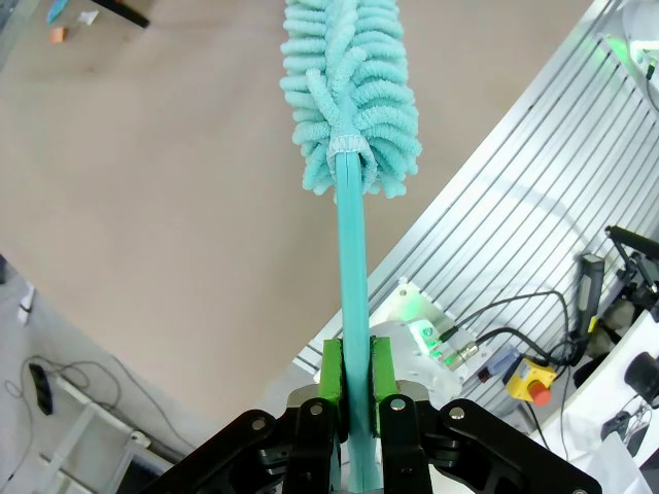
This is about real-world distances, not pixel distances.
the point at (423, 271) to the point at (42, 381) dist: 82.1 inches
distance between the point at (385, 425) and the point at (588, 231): 26.9 inches
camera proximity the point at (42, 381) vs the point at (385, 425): the point at (385, 425)
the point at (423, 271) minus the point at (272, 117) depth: 8.3 inches
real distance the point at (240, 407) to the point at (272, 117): 15.5 inches
